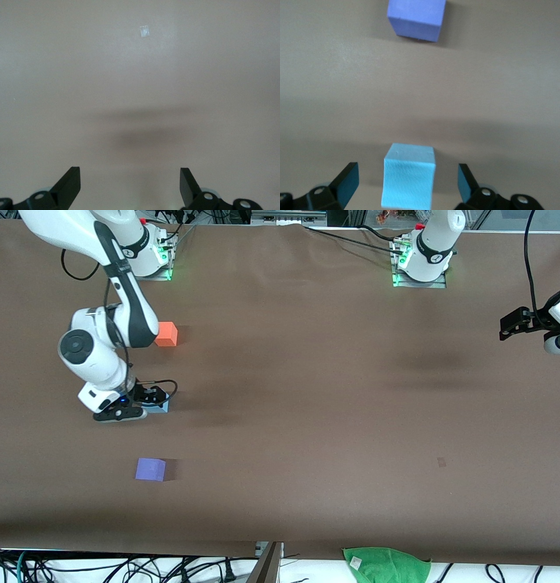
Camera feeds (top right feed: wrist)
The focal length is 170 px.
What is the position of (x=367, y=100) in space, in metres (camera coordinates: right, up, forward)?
(-0.078, 0.008, 0.246)

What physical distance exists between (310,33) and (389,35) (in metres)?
0.11

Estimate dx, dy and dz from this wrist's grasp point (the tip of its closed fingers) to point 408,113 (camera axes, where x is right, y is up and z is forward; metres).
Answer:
(-0.008, 0.048, 0.084)

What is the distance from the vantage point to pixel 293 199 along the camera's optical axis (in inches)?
4.16

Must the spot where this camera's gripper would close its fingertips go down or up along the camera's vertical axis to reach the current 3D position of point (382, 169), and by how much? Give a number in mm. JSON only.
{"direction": "down", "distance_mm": 37}

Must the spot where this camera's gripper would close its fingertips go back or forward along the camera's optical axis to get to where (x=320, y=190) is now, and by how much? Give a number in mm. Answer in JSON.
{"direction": "back", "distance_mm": 56}

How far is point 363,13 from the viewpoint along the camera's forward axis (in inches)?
9.25

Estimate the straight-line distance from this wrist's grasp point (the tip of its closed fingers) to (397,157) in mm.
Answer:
42

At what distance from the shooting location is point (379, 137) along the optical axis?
0.25m

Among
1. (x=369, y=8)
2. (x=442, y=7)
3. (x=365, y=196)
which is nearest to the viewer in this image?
(x=442, y=7)

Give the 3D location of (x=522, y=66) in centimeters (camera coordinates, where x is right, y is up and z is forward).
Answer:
(14.5, 5.6, 24.1)

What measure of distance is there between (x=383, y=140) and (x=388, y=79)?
0.295ft

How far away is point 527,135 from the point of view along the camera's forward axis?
0.820 feet

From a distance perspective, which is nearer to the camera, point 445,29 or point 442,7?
point 442,7

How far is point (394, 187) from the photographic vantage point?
0.638 ft

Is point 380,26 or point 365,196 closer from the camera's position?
point 380,26

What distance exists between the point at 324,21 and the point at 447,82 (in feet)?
0.64

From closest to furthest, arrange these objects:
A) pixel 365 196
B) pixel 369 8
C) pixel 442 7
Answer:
pixel 442 7, pixel 369 8, pixel 365 196

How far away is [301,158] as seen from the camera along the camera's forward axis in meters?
0.26

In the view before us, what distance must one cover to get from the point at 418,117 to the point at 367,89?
0.08 metres

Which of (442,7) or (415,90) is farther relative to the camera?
(415,90)

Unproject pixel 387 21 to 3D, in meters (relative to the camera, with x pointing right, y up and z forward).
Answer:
(-0.047, 0.118, 0.236)

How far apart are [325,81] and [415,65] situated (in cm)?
13.3

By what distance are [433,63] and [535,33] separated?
150mm

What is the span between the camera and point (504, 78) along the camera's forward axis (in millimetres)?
242

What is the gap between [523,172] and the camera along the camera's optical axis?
0.837 feet

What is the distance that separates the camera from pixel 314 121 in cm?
25.0
